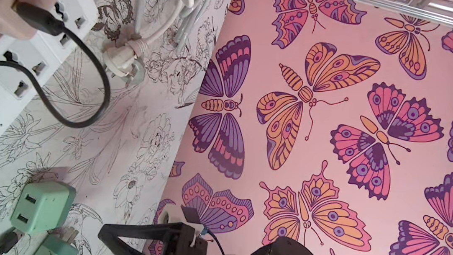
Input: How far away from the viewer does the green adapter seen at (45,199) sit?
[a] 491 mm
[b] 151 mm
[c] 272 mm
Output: [c] 272 mm
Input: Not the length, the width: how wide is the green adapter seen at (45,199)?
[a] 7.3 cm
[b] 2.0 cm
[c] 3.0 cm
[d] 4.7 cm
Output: [d] 4.7 cm
